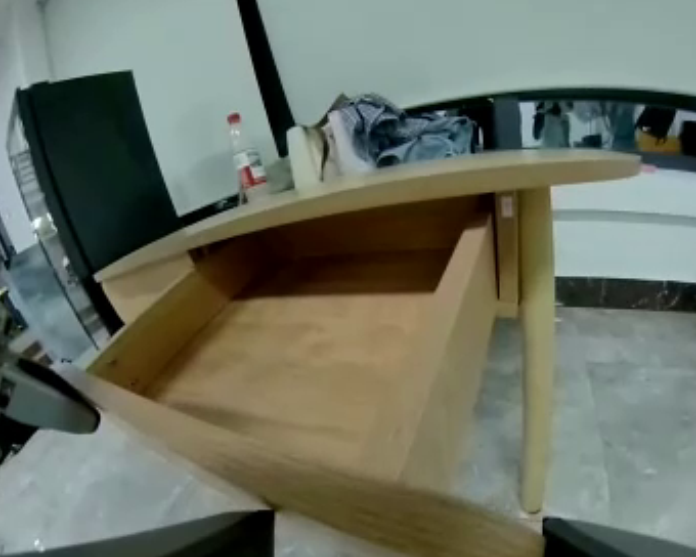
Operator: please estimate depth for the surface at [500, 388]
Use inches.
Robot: 21.8 in, roughly.
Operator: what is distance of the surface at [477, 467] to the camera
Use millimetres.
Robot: Maybe 401 mm.
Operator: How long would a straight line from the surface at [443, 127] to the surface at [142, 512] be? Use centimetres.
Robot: 129.3 cm or so.
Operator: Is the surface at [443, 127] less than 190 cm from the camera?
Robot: yes
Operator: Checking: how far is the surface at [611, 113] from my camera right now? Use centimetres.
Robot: It's 81.1 cm away.
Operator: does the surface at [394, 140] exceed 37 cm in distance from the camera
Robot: yes
